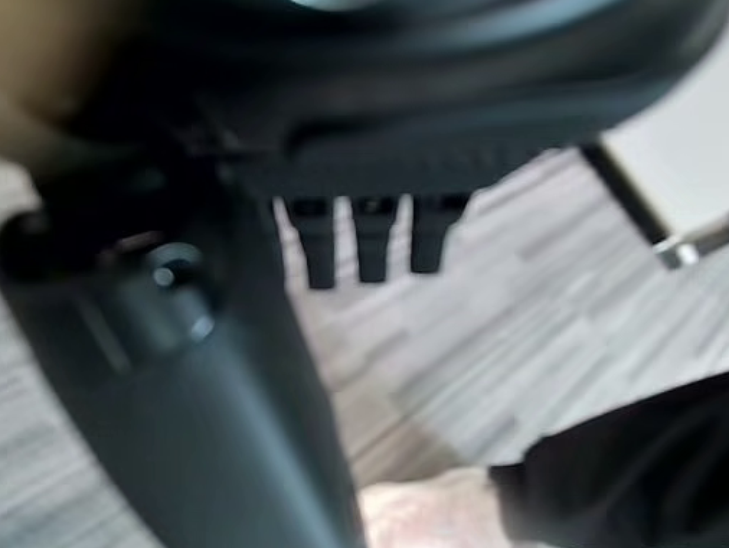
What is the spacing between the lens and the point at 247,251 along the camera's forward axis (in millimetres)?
72

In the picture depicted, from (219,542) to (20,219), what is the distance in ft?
0.221

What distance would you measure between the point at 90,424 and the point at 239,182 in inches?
1.84

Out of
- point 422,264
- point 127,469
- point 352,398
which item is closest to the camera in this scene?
point 127,469

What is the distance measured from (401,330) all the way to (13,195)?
1.738 feet

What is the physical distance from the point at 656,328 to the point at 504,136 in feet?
4.071

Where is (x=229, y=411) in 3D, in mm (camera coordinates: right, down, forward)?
(-23, 23, 73)

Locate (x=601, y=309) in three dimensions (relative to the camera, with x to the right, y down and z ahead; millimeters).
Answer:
(548, 82, 987)

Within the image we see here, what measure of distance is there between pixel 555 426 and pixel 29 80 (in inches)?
34.97

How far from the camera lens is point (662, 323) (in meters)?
1.083

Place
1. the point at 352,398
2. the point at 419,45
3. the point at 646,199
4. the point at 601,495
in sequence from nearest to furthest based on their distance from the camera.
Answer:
1. the point at 419,45
2. the point at 601,495
3. the point at 352,398
4. the point at 646,199

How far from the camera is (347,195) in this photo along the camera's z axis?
7.6 cm

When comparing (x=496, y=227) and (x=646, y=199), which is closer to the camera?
(x=496, y=227)

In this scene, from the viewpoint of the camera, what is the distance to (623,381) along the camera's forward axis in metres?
0.925

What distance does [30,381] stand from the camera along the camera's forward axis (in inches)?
16.78

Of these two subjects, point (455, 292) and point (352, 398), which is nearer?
point (352, 398)

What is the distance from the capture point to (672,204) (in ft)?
4.047

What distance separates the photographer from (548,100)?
0.056 metres

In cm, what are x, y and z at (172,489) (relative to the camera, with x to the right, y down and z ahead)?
(-3.4, 3.9, 7.8)

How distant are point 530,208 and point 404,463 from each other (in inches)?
26.07

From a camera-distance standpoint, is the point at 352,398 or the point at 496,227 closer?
the point at 352,398

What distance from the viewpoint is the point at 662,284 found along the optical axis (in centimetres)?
115.8

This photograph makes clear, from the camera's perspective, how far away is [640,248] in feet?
3.853
